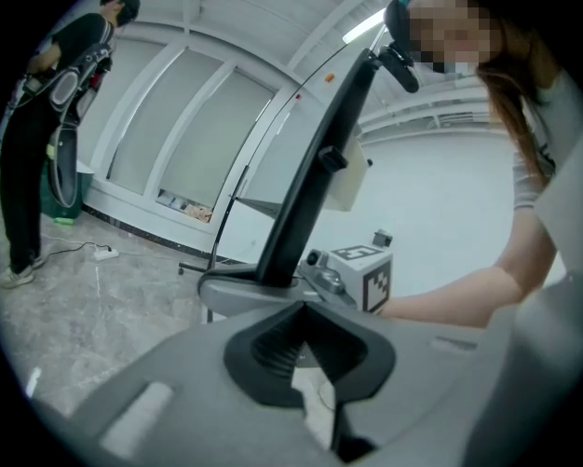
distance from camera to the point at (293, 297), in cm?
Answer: 11.0 cm
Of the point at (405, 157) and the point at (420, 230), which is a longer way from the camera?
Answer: the point at (405, 157)
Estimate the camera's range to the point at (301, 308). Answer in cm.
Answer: 8.5 cm
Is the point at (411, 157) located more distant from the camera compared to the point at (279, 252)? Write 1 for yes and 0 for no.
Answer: 1
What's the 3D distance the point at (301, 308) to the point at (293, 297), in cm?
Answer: 2.6 cm
